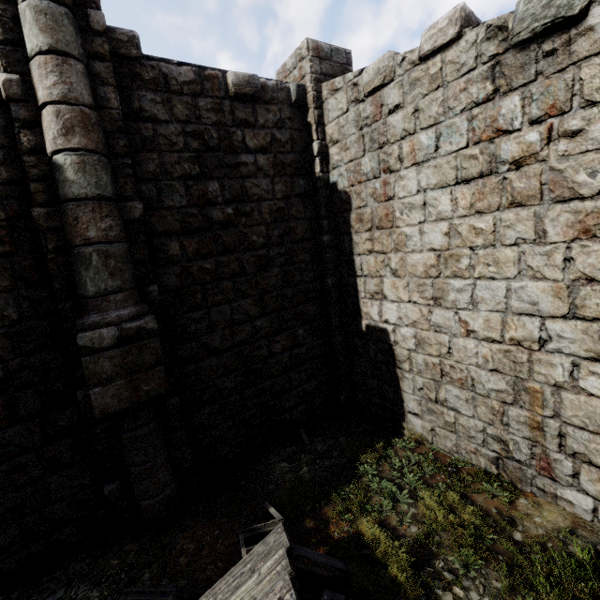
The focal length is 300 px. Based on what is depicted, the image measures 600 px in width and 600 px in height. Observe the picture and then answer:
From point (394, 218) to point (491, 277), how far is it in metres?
1.96

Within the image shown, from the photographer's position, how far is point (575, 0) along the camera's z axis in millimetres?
3100

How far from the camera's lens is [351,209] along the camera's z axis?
21.0 feet

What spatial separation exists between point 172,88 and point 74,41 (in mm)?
1429

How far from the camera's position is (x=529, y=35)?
3.44 m

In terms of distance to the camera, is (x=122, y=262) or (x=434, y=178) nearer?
(x=122, y=262)

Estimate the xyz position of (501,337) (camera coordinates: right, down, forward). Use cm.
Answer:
(295, 56, 439)

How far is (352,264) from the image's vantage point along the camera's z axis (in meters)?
6.66

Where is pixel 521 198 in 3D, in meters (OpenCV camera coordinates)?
(2.86, -1.31, 3.87)

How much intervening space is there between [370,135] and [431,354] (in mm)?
4218

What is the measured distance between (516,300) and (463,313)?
774 millimetres

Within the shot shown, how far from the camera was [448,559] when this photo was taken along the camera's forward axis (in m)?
3.79

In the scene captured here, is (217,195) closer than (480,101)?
No

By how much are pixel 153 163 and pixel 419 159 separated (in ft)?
14.6

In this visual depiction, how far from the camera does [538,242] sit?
3.81 m

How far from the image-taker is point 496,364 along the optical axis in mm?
4535

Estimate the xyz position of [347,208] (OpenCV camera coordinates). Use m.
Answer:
(1.02, -1.97, 6.48)

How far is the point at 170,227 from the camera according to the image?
5.32m

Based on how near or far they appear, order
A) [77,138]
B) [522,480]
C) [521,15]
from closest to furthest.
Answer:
[521,15]
[77,138]
[522,480]

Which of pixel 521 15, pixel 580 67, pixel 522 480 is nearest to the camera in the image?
pixel 580 67

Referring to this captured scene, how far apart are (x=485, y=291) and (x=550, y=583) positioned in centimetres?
348

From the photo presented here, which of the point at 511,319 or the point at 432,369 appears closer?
the point at 511,319

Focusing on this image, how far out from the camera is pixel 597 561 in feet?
10.8
